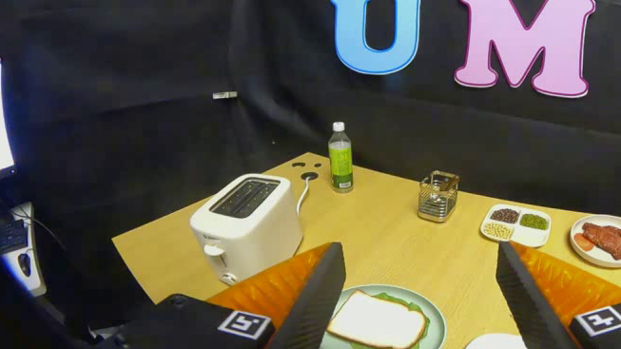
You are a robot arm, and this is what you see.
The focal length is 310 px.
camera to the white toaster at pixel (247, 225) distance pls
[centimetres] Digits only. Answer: 47.1
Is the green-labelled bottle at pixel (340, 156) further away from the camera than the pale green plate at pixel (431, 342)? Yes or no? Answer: Yes
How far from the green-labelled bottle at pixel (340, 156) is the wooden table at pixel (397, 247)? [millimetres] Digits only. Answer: 328
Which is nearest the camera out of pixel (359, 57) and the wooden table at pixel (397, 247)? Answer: wooden table at pixel (397, 247)
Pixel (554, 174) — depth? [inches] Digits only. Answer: 24.8
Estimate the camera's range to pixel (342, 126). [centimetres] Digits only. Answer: 80.9
